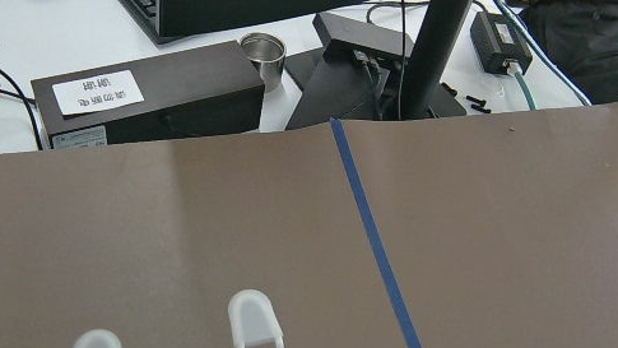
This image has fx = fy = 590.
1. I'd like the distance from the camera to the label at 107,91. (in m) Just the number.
0.596
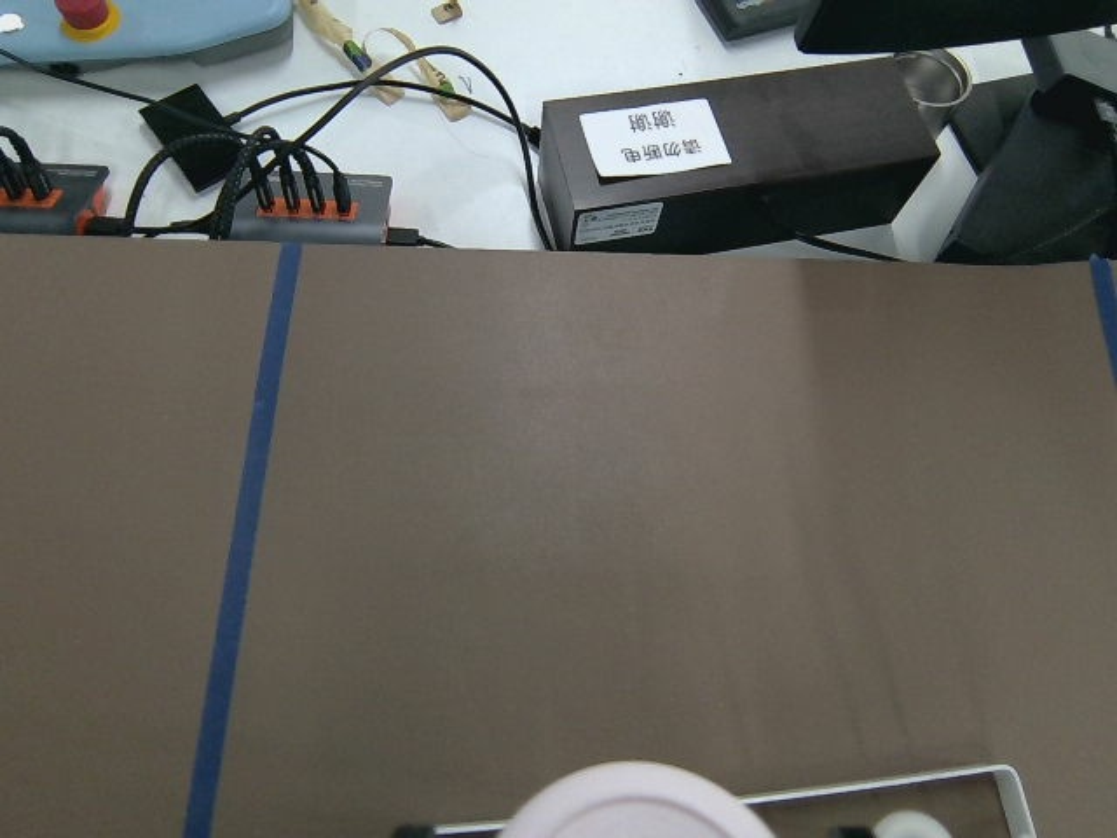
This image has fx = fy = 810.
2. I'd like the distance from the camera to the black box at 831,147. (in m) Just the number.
0.478
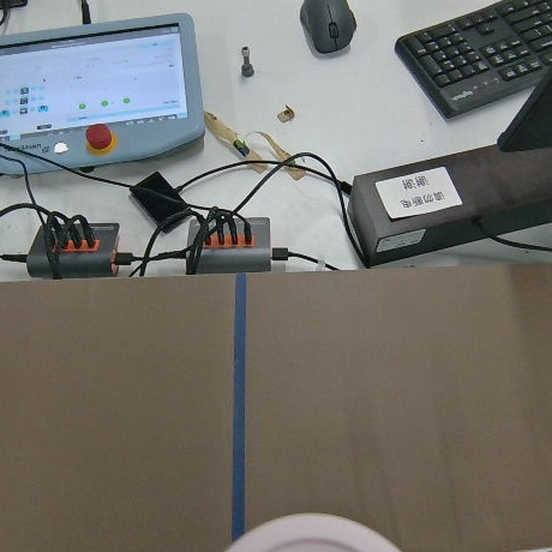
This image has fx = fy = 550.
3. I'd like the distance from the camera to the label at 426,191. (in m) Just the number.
0.587
